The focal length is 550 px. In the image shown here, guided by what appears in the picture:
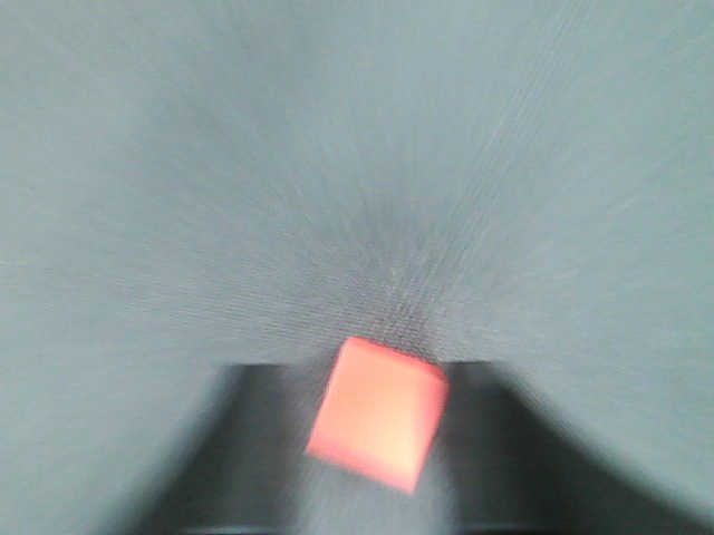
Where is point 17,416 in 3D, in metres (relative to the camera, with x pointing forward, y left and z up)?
(0.209, 0.127, -0.063)

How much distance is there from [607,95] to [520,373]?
112 millimetres

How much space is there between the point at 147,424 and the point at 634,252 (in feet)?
0.634

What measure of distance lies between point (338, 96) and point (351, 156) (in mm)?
25

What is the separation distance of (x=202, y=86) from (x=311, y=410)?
0.134 m

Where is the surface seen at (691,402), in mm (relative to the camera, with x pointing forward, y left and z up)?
(204, -122, -57)

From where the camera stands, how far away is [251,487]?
0.084 meters

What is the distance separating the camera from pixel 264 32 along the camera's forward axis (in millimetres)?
222

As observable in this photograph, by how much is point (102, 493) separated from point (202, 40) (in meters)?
0.178

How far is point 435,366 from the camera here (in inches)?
8.02

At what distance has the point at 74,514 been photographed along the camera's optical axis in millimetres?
206

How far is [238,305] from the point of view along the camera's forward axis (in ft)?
0.694

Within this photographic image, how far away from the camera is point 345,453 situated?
0.574 ft

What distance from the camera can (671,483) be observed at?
0.201 meters

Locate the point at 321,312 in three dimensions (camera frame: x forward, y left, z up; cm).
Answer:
(21.1, 1.3, -2.5)

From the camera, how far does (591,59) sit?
0.217 metres

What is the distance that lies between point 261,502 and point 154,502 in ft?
0.055

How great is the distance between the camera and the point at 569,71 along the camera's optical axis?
217mm
